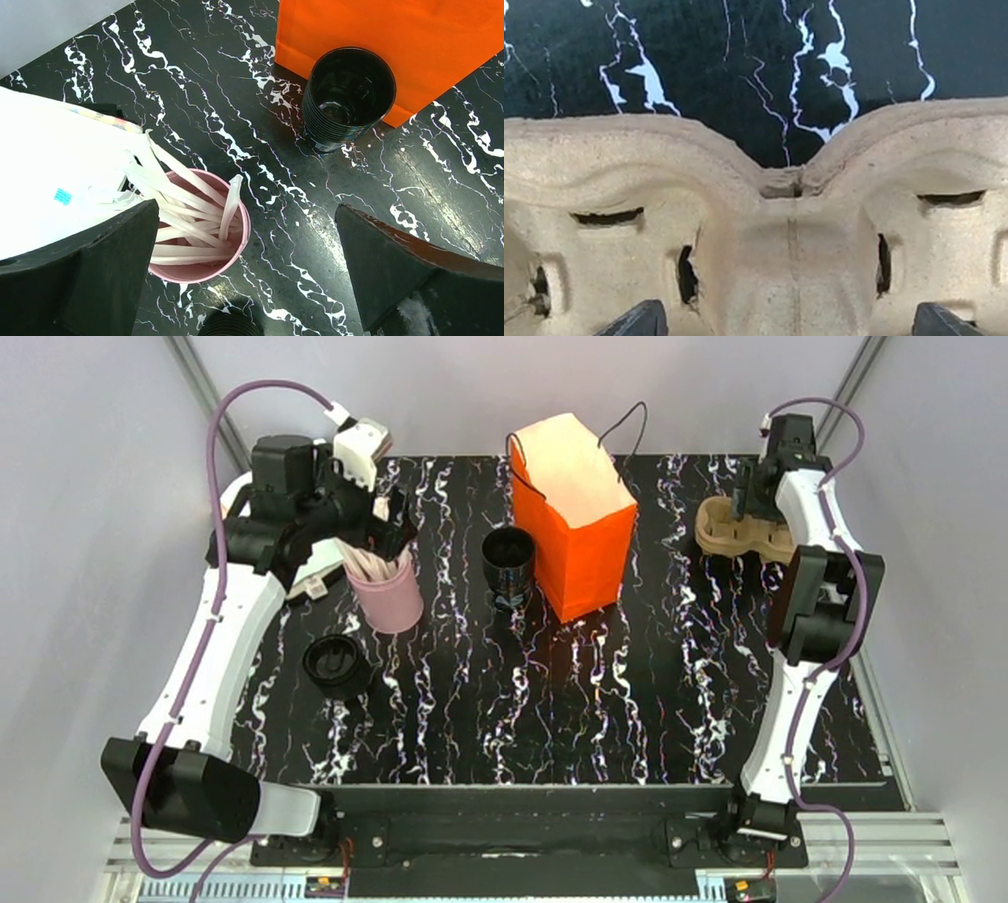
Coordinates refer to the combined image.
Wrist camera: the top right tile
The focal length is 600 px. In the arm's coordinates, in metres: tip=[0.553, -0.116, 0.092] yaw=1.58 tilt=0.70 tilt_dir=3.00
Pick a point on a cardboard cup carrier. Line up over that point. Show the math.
Cardboard cup carrier: pixel (774, 292)
Going straight down, the gripper lands at: (786, 311)
Gap right in the image ≈ -0.003 m
Gap up in the image ≈ 0.005 m
Image right, in the arm's axes = (cos(yaw), sin(yaw)) = (cos(1.58), sin(1.58)) = (-0.009, 1.000)
Image up, in the arm's axes = (-sin(yaw), cos(yaw)) = (-1.000, -0.009)
Move = gap right × image right + gap up × image up = -0.003 × (-0.009, 1.000) + 0.005 × (-1.000, -0.009) = (-0.005, -0.003) m
Target = tip + move = (0.553, -0.116) + (-0.005, -0.003) = (0.548, -0.119) m
Distance to move = √((-0.005)² + (-0.003)²) = 0.006 m
Lined up before the move (within 0.02 m)? 0.006 < 0.02, so yes
